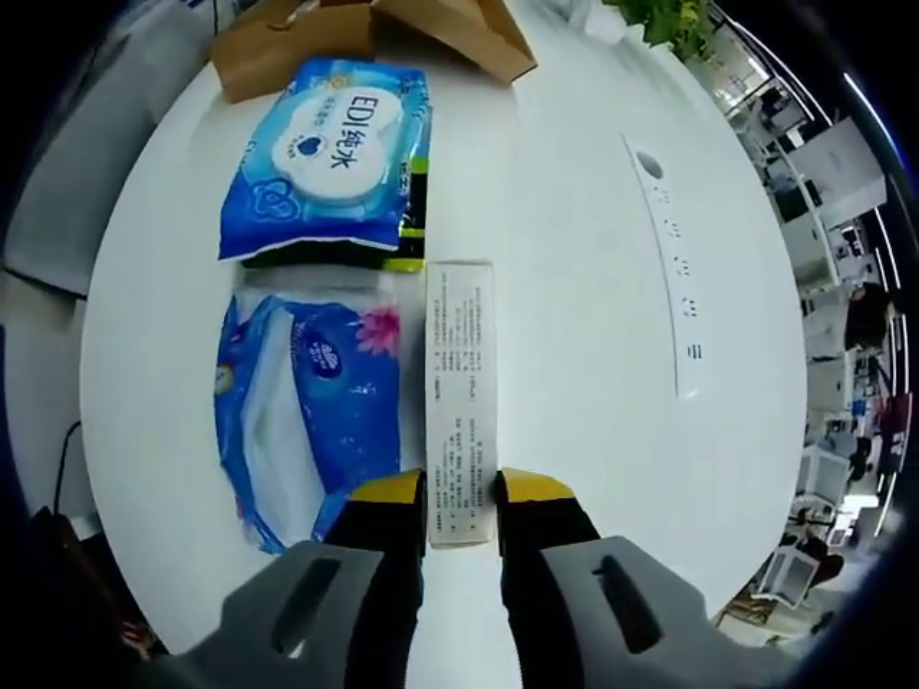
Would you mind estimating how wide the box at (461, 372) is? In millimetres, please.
approximately 27 millimetres
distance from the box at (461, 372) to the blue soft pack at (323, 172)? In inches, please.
approximately 5.1 inches
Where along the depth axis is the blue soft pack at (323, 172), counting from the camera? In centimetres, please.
approximately 13.5 centimetres
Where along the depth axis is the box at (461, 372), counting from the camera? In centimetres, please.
approximately 11.6 centimetres
